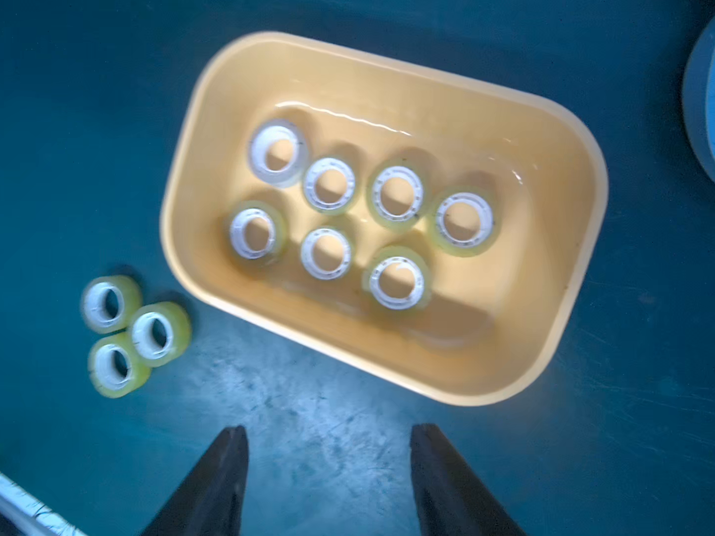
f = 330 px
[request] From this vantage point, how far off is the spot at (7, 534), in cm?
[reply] The camera is 27.7 centimeters from the spot at (7, 534).
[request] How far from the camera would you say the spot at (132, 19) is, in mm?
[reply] 265 millimeters.
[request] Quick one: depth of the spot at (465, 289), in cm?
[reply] It's about 25.2 centimeters away.
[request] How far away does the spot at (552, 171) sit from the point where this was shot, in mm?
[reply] Maybe 216 millimeters.
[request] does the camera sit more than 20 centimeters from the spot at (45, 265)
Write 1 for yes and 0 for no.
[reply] 1
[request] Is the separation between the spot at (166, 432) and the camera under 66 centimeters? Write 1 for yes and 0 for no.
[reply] 1
